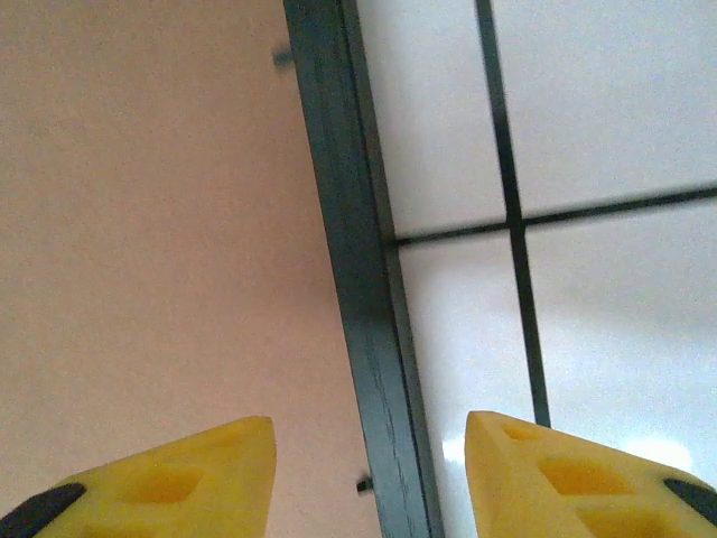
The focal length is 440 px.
- Could you estimate how far the surface at x=618, y=243 is from the camera?
- ~4.3 in
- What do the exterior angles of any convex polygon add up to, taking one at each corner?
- They always add up to 360 degrees.
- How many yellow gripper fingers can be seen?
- There are two yellow gripper fingers.
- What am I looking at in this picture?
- It's a tilted, slightly blurry view of a dark bar with a plain brownish surface on its left and whitish panels crossed by thin black lines on its right, with two yellow gripper fingers at the bottom.
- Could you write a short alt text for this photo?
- Yellow gripper fingers in front of a dark bar that divides a tan surface from pale panels.
- In this image, which is closer: the surface at x=476, y=272 or the board located at x=146, y=201?
- The surface at x=476, y=272
